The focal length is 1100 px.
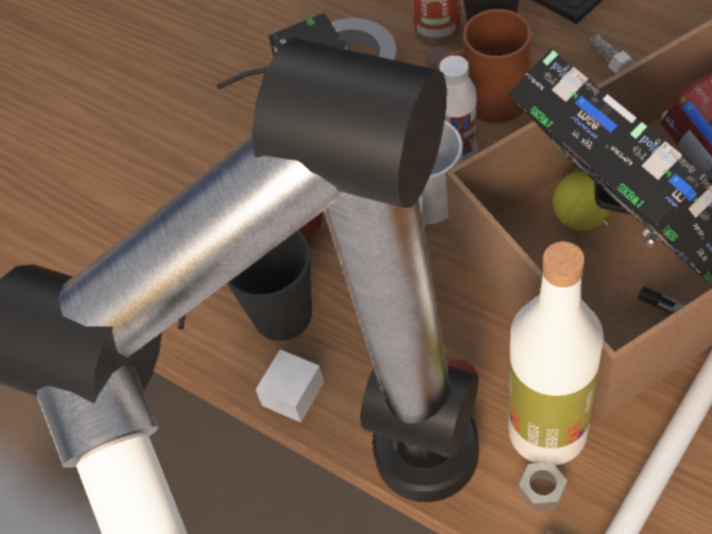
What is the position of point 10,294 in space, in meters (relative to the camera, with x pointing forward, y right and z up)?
(0.654, -0.204, -0.016)

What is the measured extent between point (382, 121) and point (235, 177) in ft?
0.30

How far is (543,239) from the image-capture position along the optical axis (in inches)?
46.23

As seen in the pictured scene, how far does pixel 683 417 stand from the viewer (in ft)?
3.36

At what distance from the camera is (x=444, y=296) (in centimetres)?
115.2

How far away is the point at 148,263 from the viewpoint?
0.62 meters

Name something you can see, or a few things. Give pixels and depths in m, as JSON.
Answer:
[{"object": "nut", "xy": [548, 474], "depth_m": 1.021}, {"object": "hammer", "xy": [642, 500], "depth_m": 0.985}, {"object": "block", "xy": [290, 385], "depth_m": 1.074}, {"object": "battery", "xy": [659, 300], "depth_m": 1.103}]

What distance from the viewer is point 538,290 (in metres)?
1.03

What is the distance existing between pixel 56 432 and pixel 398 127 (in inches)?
10.79

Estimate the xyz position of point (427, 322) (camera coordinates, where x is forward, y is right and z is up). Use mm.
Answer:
(777, 51, -40)

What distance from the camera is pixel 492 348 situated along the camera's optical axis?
111.3 centimetres

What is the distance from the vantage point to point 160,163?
1292 mm

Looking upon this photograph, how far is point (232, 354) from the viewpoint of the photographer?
3.744 ft
